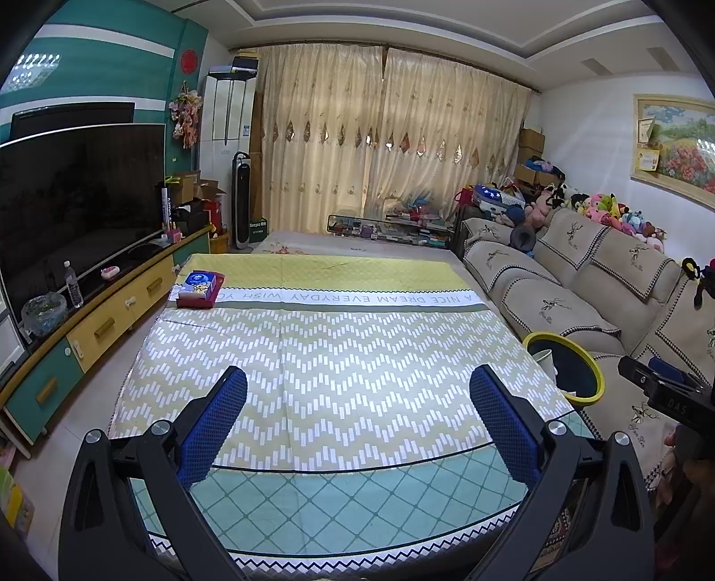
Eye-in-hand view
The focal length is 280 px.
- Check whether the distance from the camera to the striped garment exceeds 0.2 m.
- Can't see any striped garment
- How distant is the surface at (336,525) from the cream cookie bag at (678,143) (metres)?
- No cream cookie bag in this image
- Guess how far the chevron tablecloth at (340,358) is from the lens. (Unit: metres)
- Approx. 0.36 m
